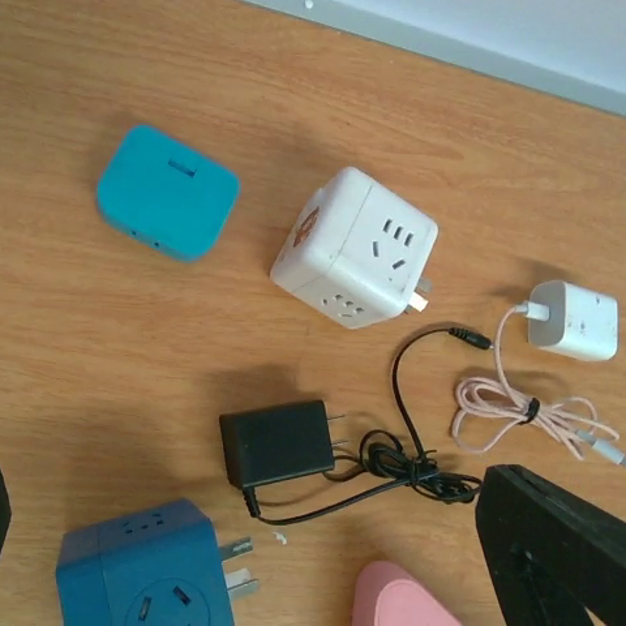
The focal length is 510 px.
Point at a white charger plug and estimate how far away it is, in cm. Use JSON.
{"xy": [357, 247], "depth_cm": 23.6}
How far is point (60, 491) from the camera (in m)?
0.236
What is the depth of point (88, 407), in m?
0.245
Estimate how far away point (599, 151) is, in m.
0.375
